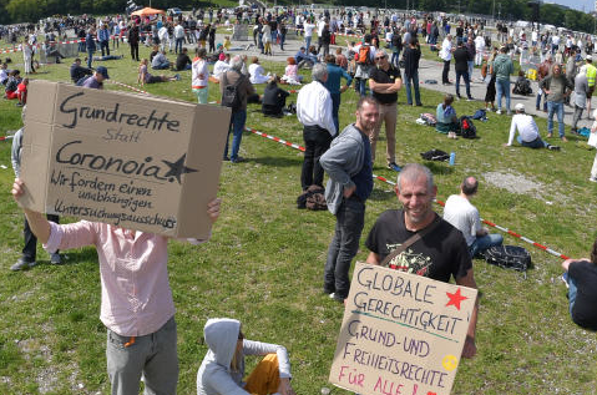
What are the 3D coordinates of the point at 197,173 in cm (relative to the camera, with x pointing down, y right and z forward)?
(-18, -77, 465)

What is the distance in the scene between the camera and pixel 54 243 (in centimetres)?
476

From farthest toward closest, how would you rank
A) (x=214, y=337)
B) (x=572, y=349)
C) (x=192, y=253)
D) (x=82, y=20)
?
(x=82, y=20), (x=192, y=253), (x=572, y=349), (x=214, y=337)

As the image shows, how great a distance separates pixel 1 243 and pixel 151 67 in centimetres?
1697

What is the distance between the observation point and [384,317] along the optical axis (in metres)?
5.11

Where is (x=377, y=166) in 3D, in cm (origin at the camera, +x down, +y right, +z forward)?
(-71, 178, 1465)

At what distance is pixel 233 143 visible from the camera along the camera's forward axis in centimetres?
1477

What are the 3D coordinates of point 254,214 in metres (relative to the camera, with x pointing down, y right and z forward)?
(0.34, -0.86, 11.82)

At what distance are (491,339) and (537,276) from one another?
8.04 feet

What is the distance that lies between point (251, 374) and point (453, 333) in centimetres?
226

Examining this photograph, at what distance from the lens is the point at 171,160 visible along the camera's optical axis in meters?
4.58

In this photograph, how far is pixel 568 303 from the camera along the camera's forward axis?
969 cm

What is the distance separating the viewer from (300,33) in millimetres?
39647

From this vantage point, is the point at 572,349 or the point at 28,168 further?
the point at 572,349

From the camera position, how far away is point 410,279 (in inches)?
197

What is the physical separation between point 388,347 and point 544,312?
201 inches

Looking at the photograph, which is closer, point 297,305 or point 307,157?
point 297,305

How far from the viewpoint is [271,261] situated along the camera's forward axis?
998cm

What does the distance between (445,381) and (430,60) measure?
29.8 metres

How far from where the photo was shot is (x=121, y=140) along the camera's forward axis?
4.48m

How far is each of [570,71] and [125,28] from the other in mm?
29589

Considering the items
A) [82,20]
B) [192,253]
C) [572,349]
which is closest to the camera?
[572,349]

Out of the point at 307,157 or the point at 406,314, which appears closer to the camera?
the point at 406,314
